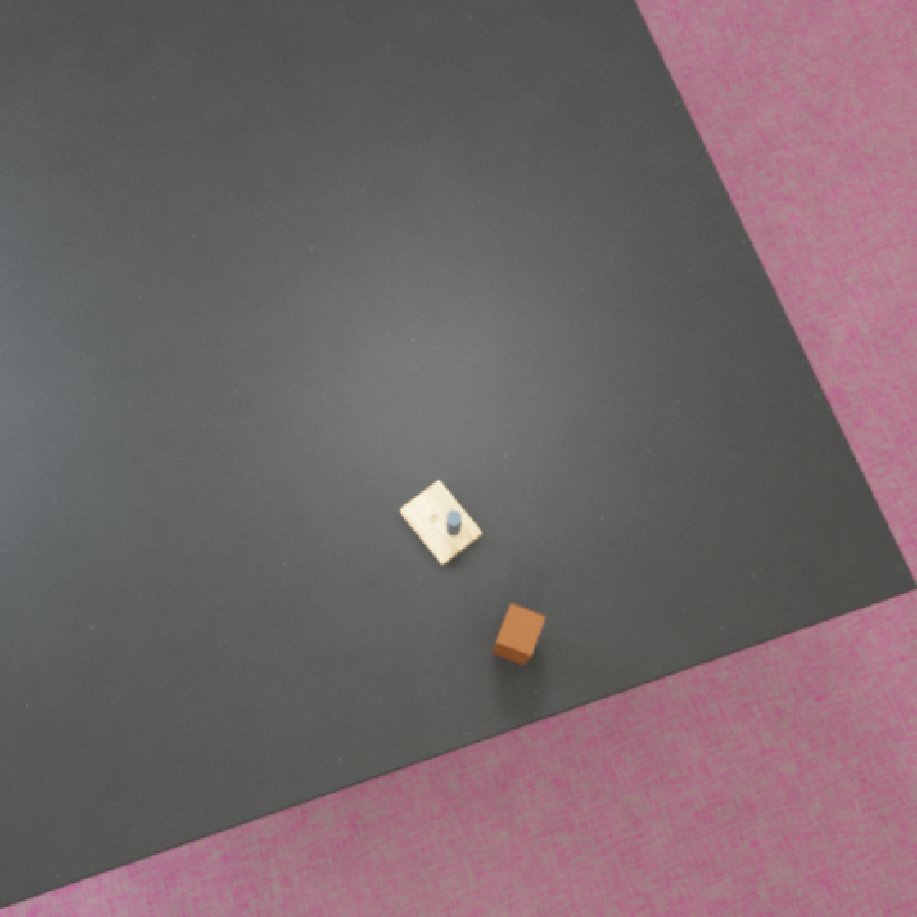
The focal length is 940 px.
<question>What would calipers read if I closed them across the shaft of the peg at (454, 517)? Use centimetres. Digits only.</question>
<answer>1.4</answer>
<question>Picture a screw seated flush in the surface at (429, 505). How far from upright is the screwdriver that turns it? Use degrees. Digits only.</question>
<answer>0</answer>
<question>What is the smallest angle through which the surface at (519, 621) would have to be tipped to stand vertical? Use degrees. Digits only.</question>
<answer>90</answer>
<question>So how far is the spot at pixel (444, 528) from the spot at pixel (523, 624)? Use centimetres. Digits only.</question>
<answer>13.9</answer>
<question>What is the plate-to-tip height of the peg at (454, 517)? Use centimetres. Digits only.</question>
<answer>4.4</answer>
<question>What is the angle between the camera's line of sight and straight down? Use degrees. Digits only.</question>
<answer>18</answer>
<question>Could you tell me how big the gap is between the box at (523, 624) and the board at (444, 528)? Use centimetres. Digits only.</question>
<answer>7.4</answer>
